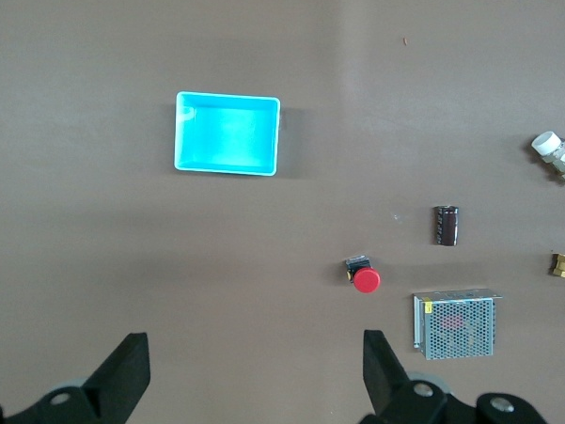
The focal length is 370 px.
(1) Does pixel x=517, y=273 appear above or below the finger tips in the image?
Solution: Pixel x=517, y=273 appears above the finger tips in the image.
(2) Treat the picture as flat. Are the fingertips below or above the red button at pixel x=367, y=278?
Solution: The fingertips appear below the red button at pixel x=367, y=278 in the picture.
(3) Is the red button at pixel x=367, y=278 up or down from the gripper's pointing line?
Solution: You'd move down.
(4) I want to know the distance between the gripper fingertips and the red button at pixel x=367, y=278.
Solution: Close to 39.0 cm.
